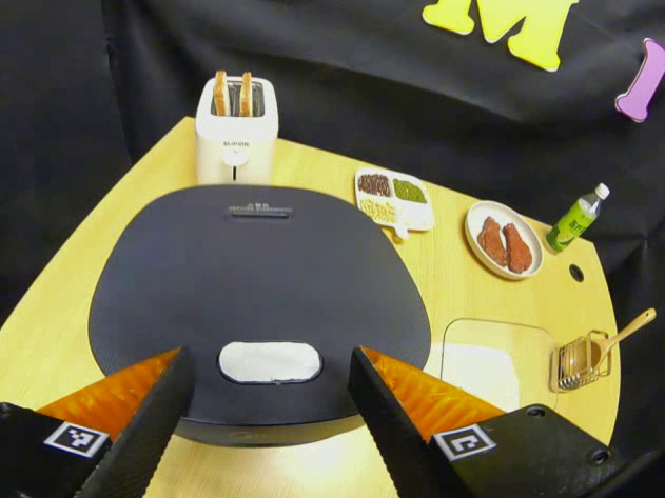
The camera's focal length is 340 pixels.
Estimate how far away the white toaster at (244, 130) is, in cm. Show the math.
Actual span ≈ 10.4 cm
Endpoints: (196, 130), (277, 130)
Apparent span = 277 - 196 = 81 px
Depth = focal length · actual span / apparent span = 340 · 10.4 / 81 = 43.7 cm
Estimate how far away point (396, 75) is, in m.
0.59
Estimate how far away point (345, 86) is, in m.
0.63
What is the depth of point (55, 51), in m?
0.48
